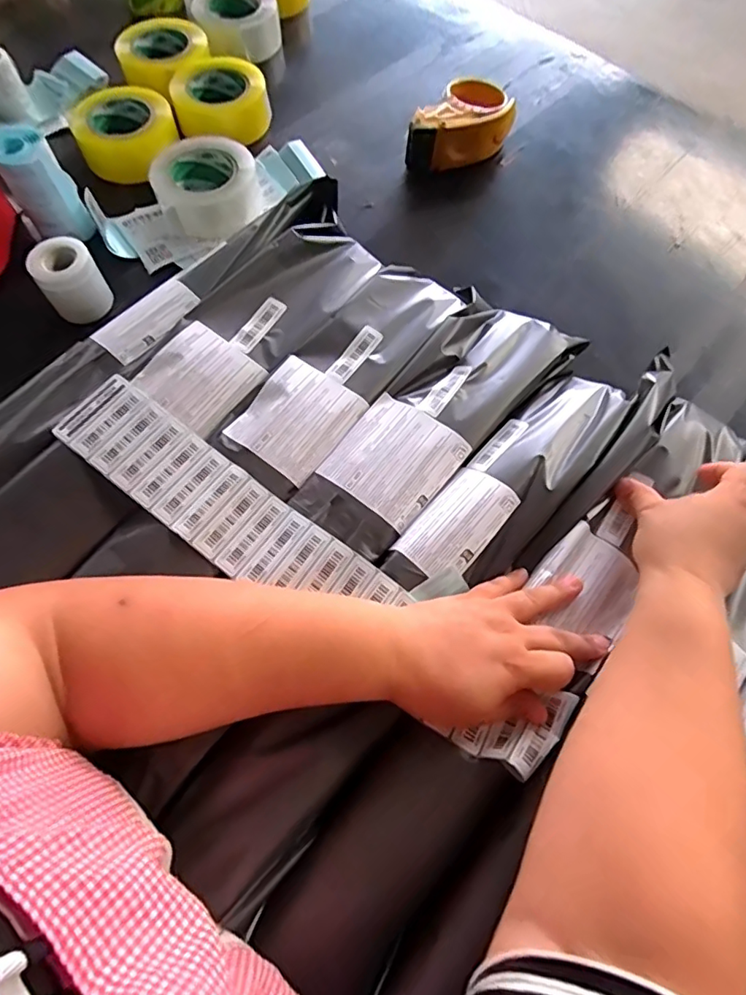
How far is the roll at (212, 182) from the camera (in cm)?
65.7
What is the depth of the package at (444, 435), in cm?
47.8
